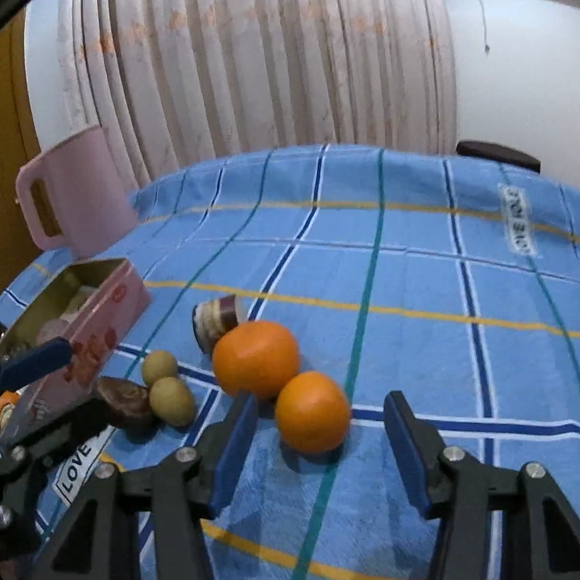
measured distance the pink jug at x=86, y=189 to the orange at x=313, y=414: 19 in
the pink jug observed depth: 12 in
